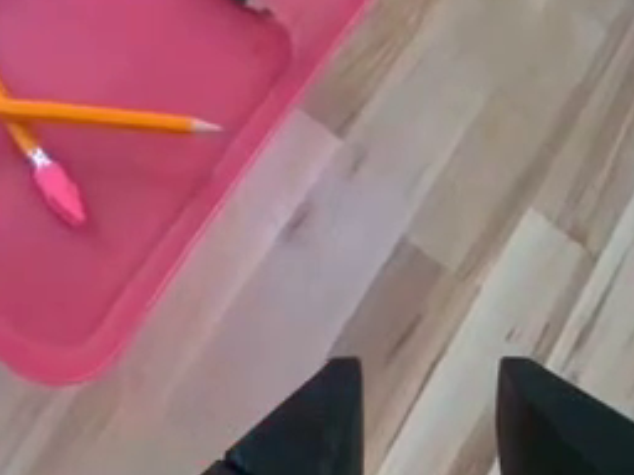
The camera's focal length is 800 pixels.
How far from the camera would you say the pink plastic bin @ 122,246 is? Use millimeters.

About 315 millimeters

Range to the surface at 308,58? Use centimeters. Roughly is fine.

About 35 centimeters

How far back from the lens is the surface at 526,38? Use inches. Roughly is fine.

About 15 inches

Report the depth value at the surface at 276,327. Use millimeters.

About 326 millimeters

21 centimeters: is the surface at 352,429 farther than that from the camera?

Nope

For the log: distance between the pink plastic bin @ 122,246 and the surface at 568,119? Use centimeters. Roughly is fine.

About 22 centimeters

